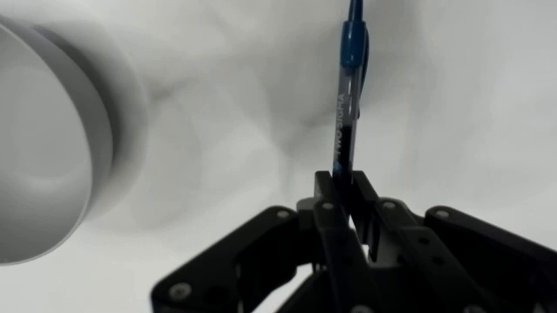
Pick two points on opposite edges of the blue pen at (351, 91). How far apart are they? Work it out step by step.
Actual span ≈ 1.1 cm
Opposite edges: (338, 90), (361, 92)
Apparent span = √((361 − 338)² + (92 − 90)²) = 23 px
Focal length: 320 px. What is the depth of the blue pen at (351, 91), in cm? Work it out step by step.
Distance from the camera = focal length × actual span ÷ apparent span = 320 × 1.1 ÷ 23 = 15.3 cm
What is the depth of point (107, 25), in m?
0.226
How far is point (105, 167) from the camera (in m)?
0.214
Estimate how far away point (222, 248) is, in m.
0.101
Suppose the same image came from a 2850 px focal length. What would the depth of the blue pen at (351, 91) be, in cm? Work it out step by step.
Distance from the camera = focal length × actual span ÷ apparent span = 2850 × 1.1 ÷ 23 = 136.3 cm
